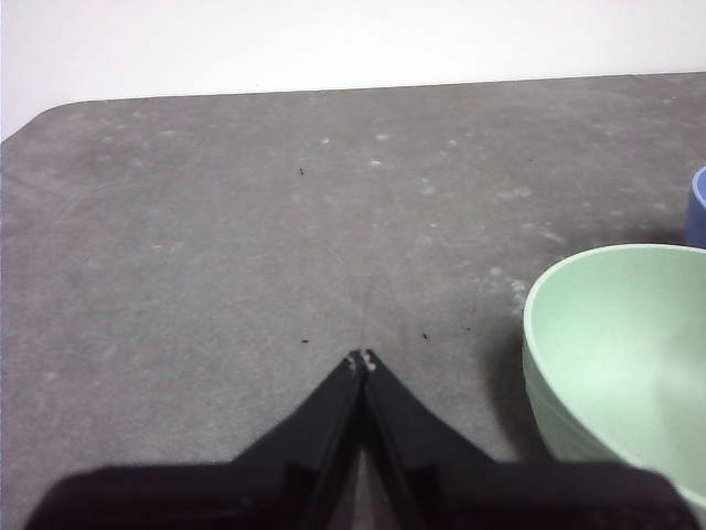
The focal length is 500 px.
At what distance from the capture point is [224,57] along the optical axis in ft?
2.335

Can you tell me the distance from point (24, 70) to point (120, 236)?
0.454m

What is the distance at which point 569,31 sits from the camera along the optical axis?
0.734m

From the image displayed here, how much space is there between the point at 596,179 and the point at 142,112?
57.4cm

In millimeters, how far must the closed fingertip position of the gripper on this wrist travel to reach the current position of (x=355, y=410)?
13

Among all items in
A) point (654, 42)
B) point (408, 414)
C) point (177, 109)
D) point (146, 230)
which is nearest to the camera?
point (408, 414)

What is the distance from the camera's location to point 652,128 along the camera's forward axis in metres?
0.590

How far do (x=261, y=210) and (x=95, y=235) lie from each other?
0.138 meters

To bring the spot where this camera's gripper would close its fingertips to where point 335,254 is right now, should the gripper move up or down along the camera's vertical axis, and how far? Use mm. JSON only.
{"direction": "up", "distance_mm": 38}

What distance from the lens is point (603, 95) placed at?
0.691 m

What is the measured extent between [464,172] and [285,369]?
0.302m

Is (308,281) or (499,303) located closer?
(499,303)

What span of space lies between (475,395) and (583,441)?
0.104 m

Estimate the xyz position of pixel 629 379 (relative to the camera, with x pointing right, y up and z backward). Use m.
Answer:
(0.136, -0.058, -0.257)

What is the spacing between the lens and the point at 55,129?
0.633 meters

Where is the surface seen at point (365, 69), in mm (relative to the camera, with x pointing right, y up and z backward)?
(6, 290, -740)

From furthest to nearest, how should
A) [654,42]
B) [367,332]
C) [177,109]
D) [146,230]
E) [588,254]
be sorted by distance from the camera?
[654,42], [177,109], [146,230], [367,332], [588,254]

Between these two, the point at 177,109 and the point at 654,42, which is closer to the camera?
the point at 177,109

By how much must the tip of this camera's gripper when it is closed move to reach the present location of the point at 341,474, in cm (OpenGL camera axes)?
(-0.5, -1.1, 2.6)

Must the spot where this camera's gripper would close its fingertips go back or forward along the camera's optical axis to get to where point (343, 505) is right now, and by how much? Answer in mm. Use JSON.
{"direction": "back", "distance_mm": 21}

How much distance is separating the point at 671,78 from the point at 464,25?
1.061 ft

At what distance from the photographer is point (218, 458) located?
245 mm

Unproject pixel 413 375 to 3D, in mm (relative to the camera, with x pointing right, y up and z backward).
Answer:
(30, -63, -286)

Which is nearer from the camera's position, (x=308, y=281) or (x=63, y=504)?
(x=63, y=504)

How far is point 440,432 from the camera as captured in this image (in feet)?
0.289

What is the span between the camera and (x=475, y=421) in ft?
0.854

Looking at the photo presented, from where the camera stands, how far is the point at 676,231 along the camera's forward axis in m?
0.407
